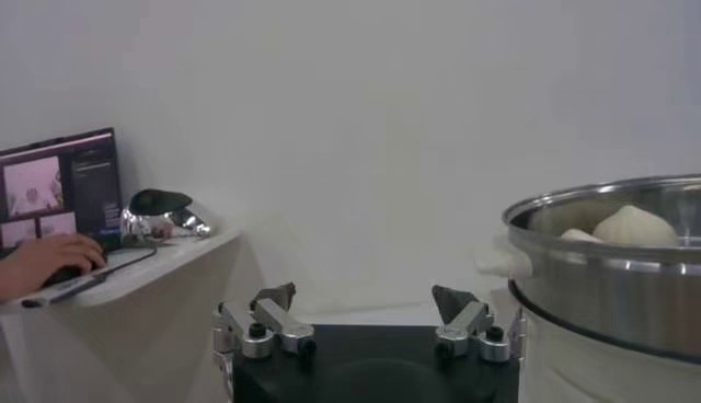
**Question:** Say the depth of the baozi at [630, 226]. I need it in inches.
**Answer:** Roughly 15.2 inches.

**Question:** What's the depth of the point at [536, 94] in this frame (inches)?
**Answer:** 25.2 inches.

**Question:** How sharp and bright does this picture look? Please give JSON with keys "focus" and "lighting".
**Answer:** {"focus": "slightly soft", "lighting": "dim and even"}

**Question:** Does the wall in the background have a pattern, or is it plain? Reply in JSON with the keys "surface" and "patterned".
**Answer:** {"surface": "wall", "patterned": false}

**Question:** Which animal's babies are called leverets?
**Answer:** The hare

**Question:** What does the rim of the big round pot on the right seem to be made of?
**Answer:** The rim seems to be made of shiny metal, probably stainless steel.

**Question:** Under 70 inches from the camera, the point at [180, 81]? Reply YES or NO.
**Answer:** YES.

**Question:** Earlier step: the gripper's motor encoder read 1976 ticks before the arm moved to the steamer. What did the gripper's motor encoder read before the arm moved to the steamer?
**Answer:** The encoder read 1976 ticks.

